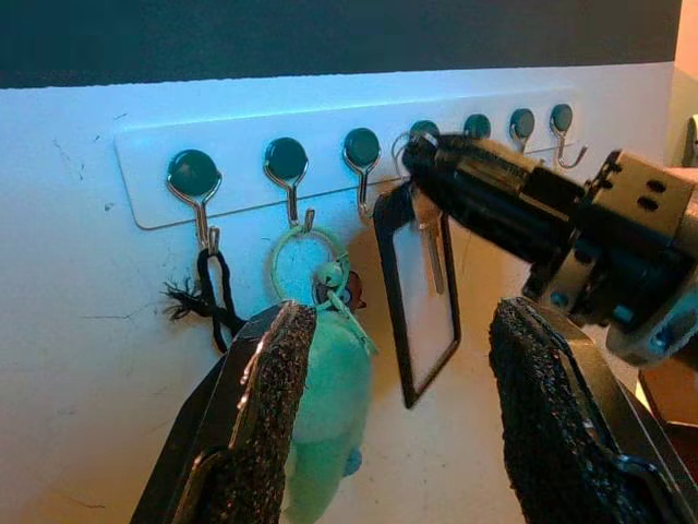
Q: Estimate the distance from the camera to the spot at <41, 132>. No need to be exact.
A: About 15cm
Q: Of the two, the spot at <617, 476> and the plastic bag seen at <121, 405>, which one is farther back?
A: Not in this picture
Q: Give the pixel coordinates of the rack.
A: <143, 179>
